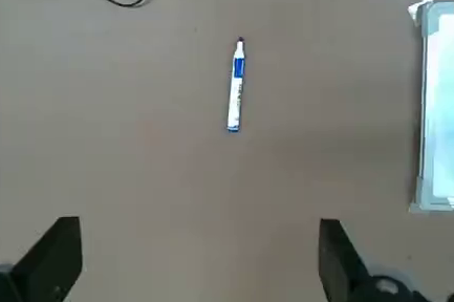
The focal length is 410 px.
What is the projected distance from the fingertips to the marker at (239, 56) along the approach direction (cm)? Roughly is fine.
Approximately 43 centimetres.

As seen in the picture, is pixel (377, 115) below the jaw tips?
No.

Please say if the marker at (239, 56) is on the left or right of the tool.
Right.

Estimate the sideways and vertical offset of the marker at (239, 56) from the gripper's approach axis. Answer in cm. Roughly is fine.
2 centimetres right / 5 centimetres up.

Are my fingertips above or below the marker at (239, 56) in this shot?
Below.

